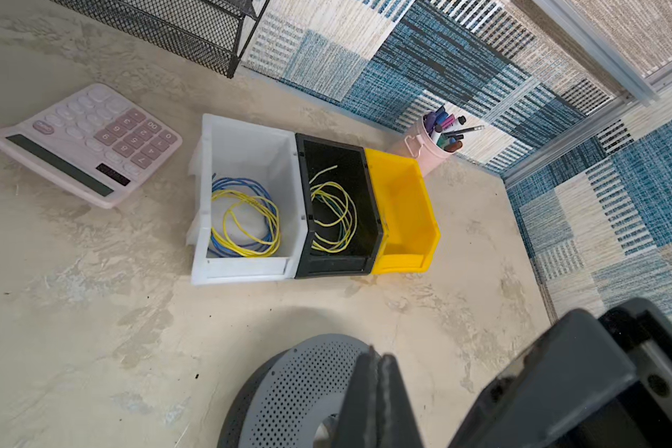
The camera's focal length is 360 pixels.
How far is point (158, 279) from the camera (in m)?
0.394
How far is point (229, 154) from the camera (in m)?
0.485
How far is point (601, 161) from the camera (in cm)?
85.8
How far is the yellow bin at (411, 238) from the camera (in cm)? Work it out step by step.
Actual size ≈ 18.8 cm
Opposite edges: (400, 156), (406, 272)
Size in pixels = √((406 - 400)² + (272 - 156)²) = 116 px
Distance from the camera = focal length · actual size / size in pixels = 360 · 18.8 / 116 = 58.3 cm
